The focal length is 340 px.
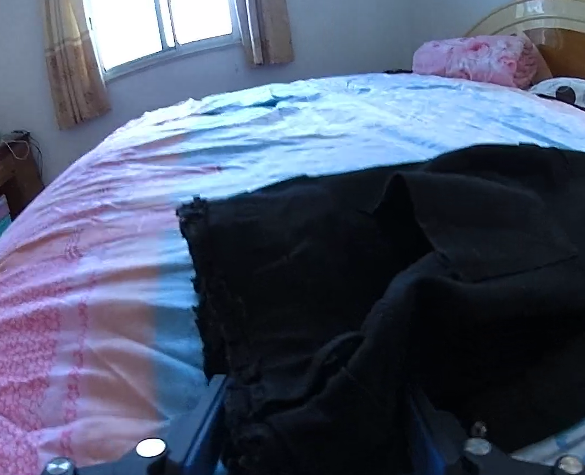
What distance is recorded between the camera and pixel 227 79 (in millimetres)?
2064

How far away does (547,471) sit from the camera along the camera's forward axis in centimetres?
4.9

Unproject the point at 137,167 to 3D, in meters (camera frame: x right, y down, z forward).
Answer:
(-0.189, -0.092, 0.377)

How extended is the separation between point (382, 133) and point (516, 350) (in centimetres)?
37.0

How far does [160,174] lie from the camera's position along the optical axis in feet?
1.147

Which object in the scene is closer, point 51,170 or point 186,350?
point 186,350

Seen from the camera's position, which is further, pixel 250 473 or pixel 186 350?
pixel 186 350

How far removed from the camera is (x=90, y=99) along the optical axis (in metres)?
1.752

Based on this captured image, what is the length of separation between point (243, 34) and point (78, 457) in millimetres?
2299

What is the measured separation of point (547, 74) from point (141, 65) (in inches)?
91.59

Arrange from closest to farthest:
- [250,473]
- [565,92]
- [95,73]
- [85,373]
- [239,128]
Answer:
1. [250,473]
2. [85,373]
3. [239,128]
4. [565,92]
5. [95,73]

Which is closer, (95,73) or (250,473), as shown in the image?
(250,473)

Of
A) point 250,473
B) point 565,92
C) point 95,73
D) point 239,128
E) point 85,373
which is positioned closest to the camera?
point 250,473

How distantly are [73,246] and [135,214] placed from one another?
6.0cm

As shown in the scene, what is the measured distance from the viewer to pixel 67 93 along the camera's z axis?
1.654m

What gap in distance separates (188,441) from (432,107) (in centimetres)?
66.4

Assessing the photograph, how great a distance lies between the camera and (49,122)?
175.7cm

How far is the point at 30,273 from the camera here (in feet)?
0.675

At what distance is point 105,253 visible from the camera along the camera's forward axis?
217 mm

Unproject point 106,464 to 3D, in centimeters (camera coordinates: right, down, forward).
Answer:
(-4.9, 5.4, 6.0)

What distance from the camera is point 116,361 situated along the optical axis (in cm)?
14.1

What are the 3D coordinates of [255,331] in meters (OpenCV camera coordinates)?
(-0.016, 0.038, 0.133)

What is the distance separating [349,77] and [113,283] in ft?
4.833
